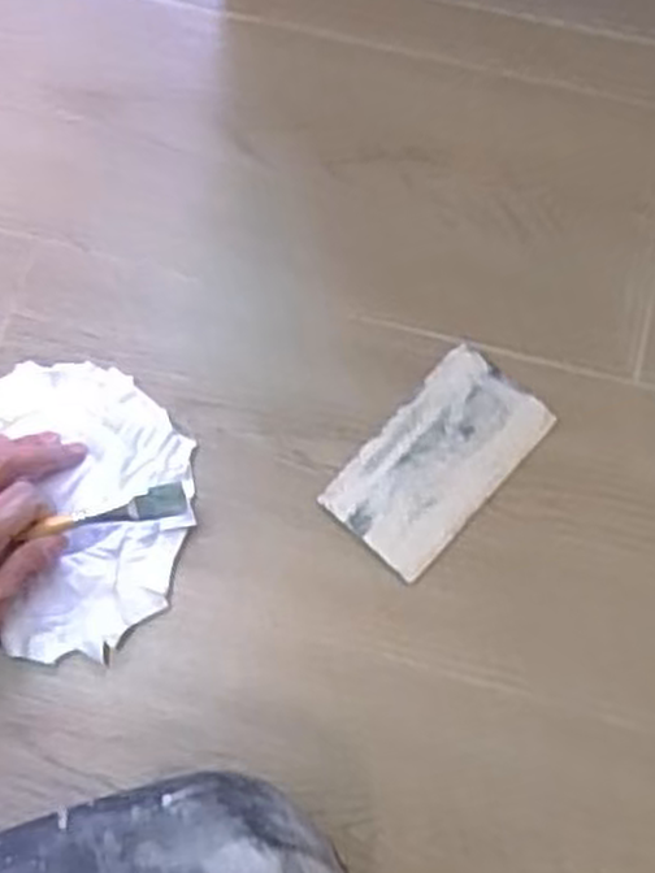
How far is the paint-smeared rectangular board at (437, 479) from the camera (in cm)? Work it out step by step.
Edges: (509, 379), (363, 544)
True size ≈ 13.4 cm
Size in pixels = √((509 − 363)² + (544 − 379)²) = 220 px
Focal length ≈ 1020 px
Depth = focal length × true size / size in pixels = 1020 × 13.4 / 220 = 62.1 cm
